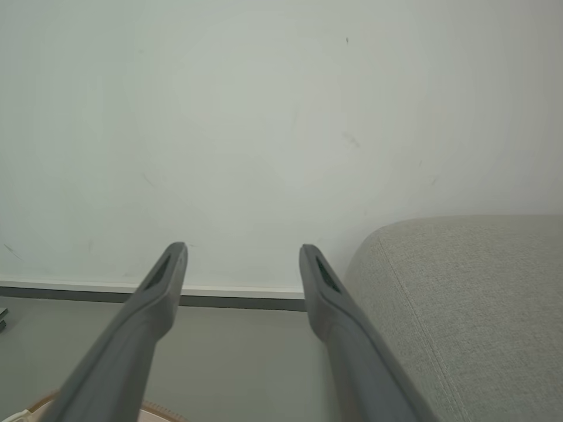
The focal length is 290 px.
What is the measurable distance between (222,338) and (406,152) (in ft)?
1.842

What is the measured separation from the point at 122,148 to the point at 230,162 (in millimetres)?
230

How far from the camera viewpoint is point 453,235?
40.0 cm

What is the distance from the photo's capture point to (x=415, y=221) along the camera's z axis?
0.466 meters

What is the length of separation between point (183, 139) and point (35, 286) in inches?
26.13

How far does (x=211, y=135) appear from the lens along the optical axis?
22.00 inches

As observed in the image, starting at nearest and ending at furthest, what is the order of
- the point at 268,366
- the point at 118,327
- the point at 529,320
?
1. the point at 118,327
2. the point at 529,320
3. the point at 268,366

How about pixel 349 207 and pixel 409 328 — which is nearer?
pixel 409 328

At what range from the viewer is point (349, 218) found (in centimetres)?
62.5

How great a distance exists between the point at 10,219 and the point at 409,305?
91.7 centimetres

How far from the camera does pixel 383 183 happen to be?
23.14 inches

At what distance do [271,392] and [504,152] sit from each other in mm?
620

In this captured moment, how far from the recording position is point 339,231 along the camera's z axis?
0.639 meters

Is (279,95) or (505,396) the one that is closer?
(505,396)

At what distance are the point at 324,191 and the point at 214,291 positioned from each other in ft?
1.240

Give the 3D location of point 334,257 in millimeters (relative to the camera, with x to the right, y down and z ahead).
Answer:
(119, 105, 665)

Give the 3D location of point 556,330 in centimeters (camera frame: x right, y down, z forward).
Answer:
(23.1, 10.1, 24.8)

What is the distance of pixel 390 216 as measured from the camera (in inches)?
24.31

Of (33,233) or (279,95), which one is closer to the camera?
(279,95)

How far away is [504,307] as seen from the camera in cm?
28.0

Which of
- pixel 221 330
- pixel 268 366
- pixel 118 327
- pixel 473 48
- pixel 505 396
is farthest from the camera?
pixel 221 330

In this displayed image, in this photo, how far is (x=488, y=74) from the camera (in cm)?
50.1

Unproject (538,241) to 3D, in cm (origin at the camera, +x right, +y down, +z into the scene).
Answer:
(30.0, 3.6, 35.7)
